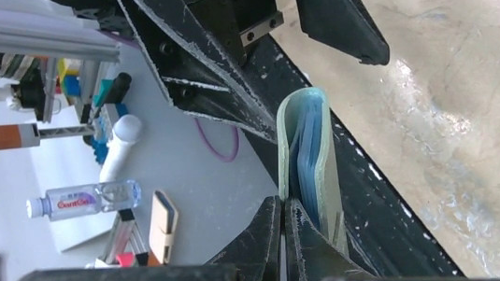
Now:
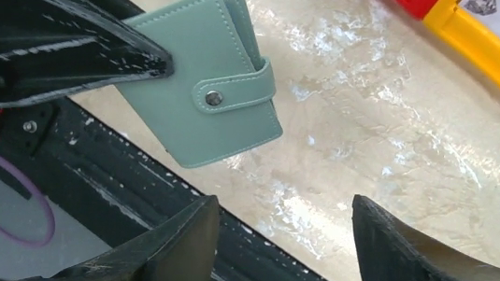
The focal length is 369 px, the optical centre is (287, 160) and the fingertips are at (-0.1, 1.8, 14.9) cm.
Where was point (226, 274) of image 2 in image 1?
[372, 253]
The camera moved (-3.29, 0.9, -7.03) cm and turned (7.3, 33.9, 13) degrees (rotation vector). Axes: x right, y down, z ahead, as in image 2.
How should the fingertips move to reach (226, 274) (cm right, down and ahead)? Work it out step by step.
Same point in image 1: (372, 253)
Lens distortion: small
Corrected for the turn = (372, 253) rotated by (-7.3, -33.9, -13) degrees = (173, 312)
Parallax in x = 173 - 226 = -53 px
Pixels from centre = 173 - 287 = -114 px
Depth = (focal length · move right - pixels from centre · move ahead) / parallax = (369 · (-3.29) - (-114) · (-7.03)) / (-53) = (-1214.01 - 801.42) / (-53) = -2015.43 / (-53) = 38.0 cm
Right of the camera = (x - centre x) · depth / focal length = (226 - 287) · 38.0 / 369 = -6.3 cm
Down from the camera = (y - centre y) · depth / focal length = (274 - 160) · 38.0 / 369 = 11.7 cm
Offset = (right, down, depth) - fingertips = (-6.3, 11.7, 38.0) - (-0.1, 1.8, 14.9) = (-6.2, 9.9, 23.1) cm
Would closing now pinch that exact spot? no
